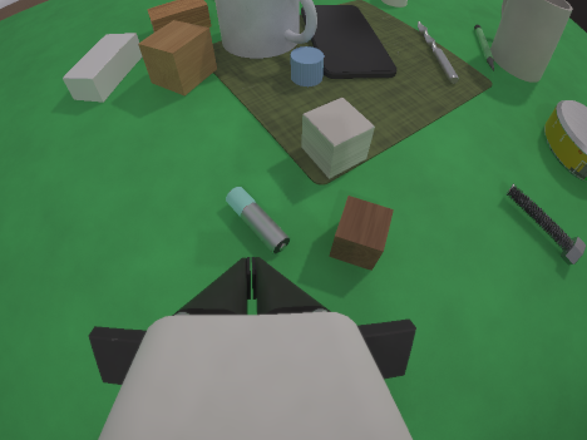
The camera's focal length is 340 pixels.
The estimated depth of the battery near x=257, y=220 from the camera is 0.208 m.
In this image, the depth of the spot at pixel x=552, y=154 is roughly 0.263 m.
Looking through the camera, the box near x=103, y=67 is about 0.269 m away.
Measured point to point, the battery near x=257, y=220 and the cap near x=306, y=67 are 0.150 m apart.
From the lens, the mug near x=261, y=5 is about 0.263 m away.
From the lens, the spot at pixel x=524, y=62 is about 0.302 m away.
